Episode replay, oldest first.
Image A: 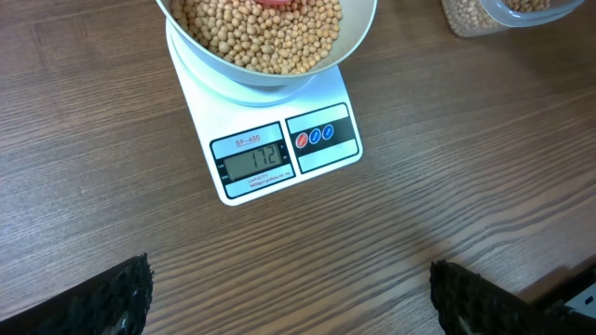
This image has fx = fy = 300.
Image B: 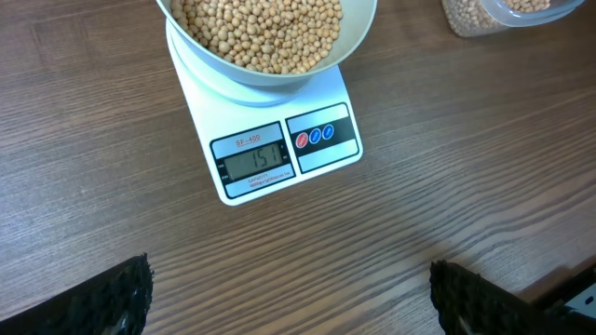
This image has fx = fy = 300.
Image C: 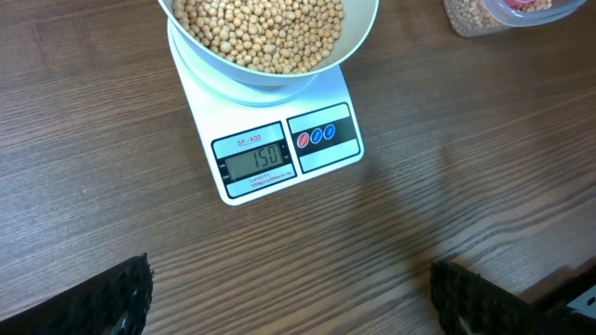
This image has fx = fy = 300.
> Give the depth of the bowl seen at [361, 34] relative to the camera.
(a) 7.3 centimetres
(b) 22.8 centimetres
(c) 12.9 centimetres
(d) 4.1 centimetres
b
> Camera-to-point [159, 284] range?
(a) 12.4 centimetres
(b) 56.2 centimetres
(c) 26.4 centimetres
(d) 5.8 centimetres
c
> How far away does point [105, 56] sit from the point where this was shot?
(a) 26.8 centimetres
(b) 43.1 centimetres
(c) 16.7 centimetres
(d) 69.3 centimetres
a
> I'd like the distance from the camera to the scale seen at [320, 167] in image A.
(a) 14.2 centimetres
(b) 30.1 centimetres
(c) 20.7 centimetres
b
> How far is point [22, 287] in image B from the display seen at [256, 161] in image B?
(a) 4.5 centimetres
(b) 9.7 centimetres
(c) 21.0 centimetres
c
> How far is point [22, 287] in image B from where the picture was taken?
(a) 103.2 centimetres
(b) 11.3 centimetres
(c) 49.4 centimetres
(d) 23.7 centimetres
d
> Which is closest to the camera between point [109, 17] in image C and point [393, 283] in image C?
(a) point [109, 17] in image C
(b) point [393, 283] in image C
a
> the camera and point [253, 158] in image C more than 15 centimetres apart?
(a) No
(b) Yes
b
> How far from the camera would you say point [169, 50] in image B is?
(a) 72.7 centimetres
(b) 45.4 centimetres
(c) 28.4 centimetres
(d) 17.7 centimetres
c
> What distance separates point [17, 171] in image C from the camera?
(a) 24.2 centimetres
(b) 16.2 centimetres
a
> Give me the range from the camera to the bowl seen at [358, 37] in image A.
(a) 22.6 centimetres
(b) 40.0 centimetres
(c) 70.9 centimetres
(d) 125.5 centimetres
a
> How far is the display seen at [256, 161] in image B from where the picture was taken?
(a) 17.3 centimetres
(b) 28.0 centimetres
b
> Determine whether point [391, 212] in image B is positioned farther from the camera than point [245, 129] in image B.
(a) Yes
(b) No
a
